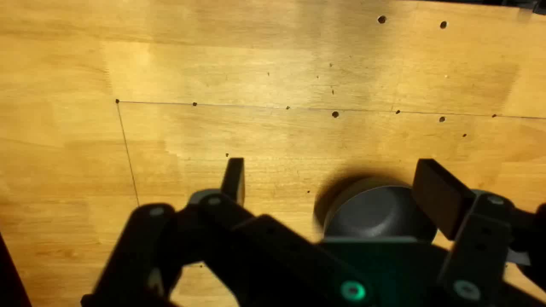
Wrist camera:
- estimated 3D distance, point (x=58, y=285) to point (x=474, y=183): 0.76 m
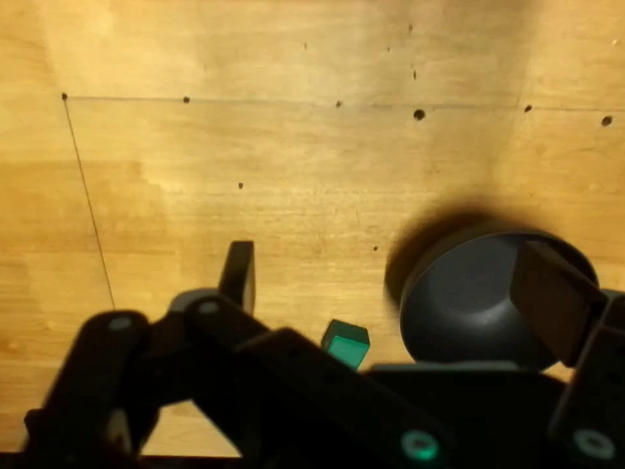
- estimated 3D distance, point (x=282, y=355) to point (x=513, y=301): 0.10 m
